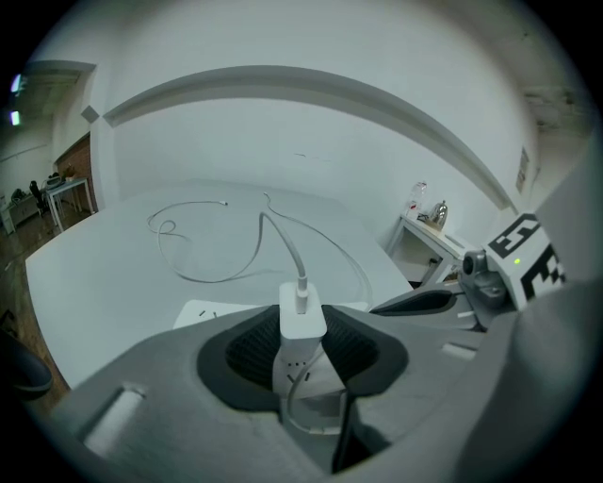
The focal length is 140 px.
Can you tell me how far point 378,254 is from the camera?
1.160ft

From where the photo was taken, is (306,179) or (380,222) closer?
(306,179)

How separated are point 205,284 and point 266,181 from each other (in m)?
0.899

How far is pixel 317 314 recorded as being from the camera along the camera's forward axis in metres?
0.094

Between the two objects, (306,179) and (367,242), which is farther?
(306,179)

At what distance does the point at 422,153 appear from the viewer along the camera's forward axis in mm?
764

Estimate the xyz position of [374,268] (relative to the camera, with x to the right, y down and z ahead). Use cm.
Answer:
(16.5, 6.5, 29.2)

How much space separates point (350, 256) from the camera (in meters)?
0.315

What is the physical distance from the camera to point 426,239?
0.719m

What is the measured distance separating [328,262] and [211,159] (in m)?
1.111

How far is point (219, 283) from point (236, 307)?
0.071 meters

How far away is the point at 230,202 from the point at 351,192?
79.9 cm

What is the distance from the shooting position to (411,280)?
1.298m

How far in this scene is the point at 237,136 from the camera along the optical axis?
2.605 ft

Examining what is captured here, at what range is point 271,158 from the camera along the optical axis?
86.4 centimetres

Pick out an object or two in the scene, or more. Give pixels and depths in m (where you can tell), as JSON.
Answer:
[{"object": "cable", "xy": [282, 240]}, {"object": "charger", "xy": [302, 323], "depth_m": 0.088}]

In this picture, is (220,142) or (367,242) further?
(220,142)

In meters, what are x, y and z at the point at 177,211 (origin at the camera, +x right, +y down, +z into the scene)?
(-0.372, -0.083, 0.346)
